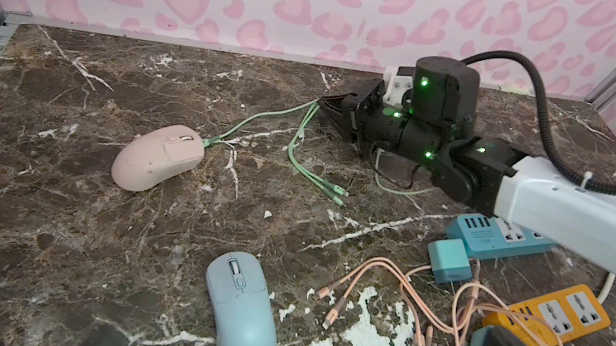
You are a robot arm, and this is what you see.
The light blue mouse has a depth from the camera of 356 mm.
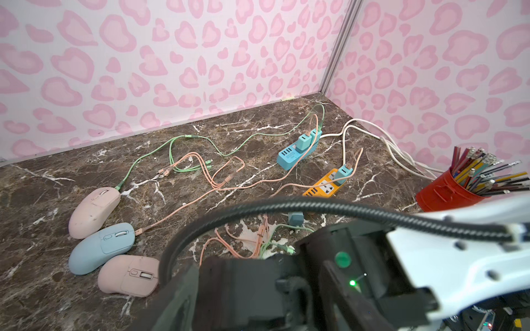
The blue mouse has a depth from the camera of 356 mm.
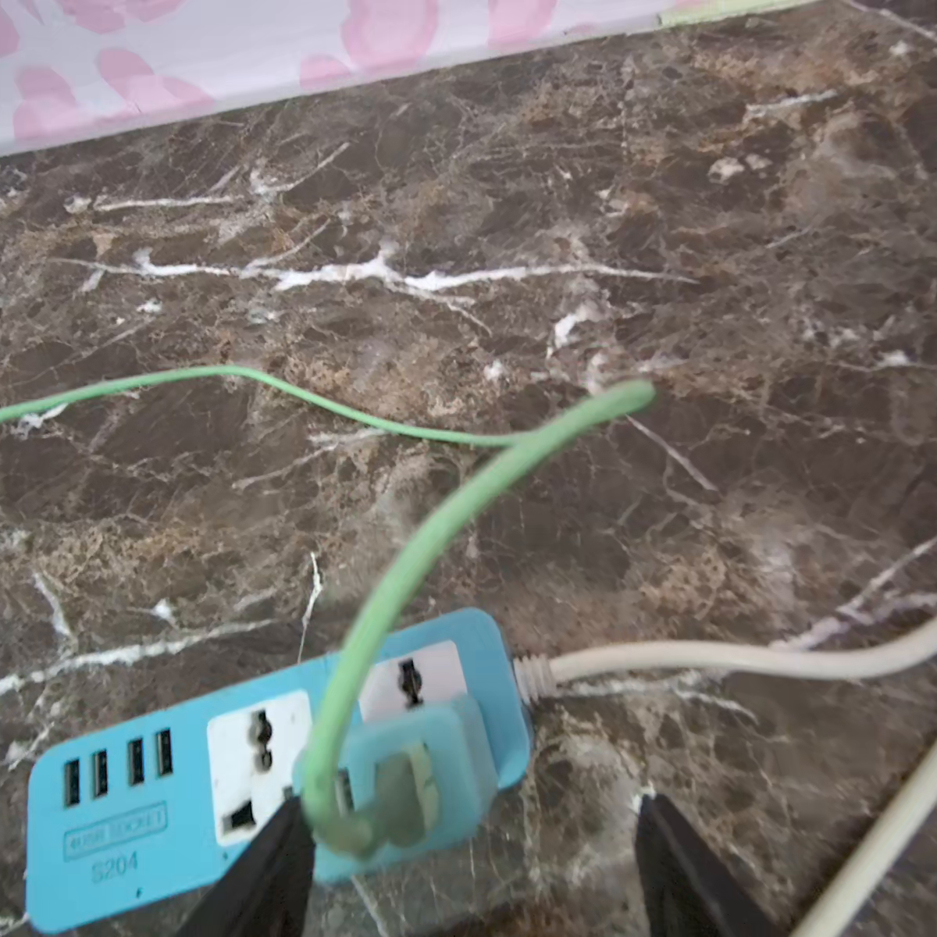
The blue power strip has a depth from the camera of 163 mm.
